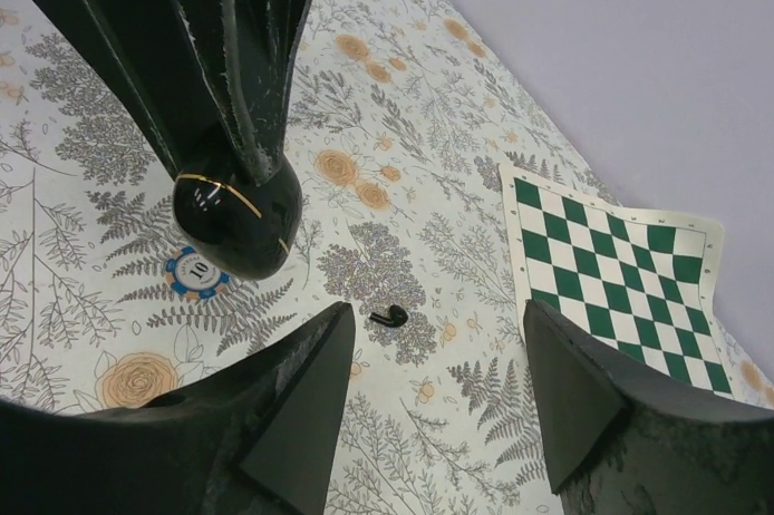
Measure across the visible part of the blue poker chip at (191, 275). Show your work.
True size ≈ 3.8 cm
Endpoints: (170, 259), (216, 294)
Apparent size = √((216 − 170)² + (294 − 259)²) = 58 px
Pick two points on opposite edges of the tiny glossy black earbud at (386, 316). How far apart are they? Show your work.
True size ≈ 3.0 cm
Endpoints: (369, 316), (407, 316)
Apparent size = 407 − 369 = 38 px
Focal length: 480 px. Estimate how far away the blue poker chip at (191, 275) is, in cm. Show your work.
Distance = focal length × true size ÷ apparent size = 480 × 3.8 ÷ 58 = 31.4 cm
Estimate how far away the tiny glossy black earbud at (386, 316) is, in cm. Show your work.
Distance = focal length × true size ÷ apparent size = 480 × 3.0 ÷ 38 = 37.9 cm
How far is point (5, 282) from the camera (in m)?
0.27
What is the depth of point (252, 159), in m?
0.14
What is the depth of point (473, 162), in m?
0.55
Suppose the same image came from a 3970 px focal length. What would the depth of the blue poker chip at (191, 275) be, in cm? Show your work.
Distance = focal length × true size ÷ apparent size = 3970 × 3.8 ÷ 58 = 260.1 cm
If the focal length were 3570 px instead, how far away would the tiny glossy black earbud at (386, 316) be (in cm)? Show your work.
Distance = focal length × true size ÷ apparent size = 3570 × 3.0 ÷ 38 = 281.8 cm
